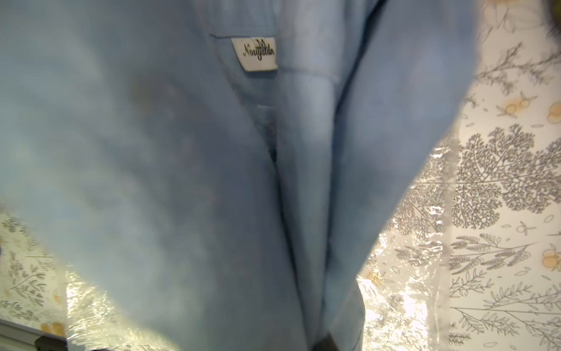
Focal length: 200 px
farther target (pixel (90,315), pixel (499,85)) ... Pixel (90,315).
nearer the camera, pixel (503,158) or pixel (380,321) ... Pixel (503,158).
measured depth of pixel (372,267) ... 20.7 cm.
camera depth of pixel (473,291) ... 19.0 cm.
